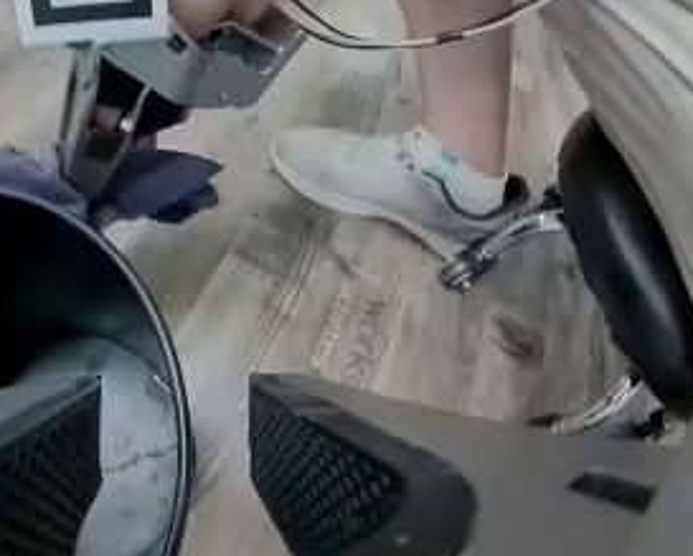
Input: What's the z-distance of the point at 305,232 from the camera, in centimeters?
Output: Around 46.8 cm.
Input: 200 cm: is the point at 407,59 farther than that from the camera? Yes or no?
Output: No.
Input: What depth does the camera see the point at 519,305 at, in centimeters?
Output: Around 52.1 cm.
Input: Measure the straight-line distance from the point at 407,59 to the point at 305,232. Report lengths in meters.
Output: Around 0.469 m.
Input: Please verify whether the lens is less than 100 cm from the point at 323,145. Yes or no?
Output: Yes.
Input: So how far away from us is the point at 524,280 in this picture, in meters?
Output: Around 0.541 m.
